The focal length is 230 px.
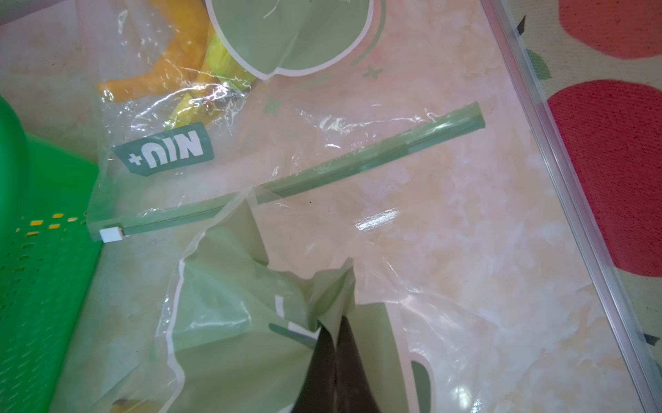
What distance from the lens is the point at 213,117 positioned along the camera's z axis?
219 mm

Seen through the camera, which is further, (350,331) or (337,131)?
(337,131)

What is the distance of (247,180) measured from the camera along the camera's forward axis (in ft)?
0.716

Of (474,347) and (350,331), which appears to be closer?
(350,331)

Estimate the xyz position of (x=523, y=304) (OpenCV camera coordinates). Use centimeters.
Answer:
(17.1, 8.5, 20.4)

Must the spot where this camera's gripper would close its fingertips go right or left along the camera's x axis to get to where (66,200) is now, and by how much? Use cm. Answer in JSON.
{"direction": "left", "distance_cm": 19.0}

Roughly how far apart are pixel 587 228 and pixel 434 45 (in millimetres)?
208

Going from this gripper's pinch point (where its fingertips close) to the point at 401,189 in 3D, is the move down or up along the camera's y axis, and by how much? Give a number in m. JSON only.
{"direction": "up", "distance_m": 0.061}

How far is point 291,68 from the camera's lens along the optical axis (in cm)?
15.9

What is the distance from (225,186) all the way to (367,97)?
6.10 inches

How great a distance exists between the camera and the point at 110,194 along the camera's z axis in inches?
8.60

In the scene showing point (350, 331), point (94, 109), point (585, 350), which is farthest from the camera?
point (94, 109)

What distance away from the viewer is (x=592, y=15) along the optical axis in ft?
0.728

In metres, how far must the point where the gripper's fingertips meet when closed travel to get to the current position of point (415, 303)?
0.139

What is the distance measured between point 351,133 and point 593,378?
290mm

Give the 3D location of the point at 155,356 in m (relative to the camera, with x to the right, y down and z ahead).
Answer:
(-0.160, 0.132, 0.211)

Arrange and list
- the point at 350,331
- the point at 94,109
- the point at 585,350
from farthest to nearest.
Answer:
the point at 94,109
the point at 585,350
the point at 350,331

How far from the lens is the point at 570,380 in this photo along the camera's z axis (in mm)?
200

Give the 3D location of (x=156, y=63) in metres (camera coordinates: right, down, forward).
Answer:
(-0.164, -0.121, 0.218)

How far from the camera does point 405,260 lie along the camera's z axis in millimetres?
209

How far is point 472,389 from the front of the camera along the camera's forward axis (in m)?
0.202

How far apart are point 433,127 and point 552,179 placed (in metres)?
0.115

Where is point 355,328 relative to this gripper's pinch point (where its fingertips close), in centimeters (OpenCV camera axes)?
(1.1, 0.5, 1.3)

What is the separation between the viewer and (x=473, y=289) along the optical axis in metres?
0.206

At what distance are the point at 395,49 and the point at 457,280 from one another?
208 mm

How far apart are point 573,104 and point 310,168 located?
25.5 centimetres
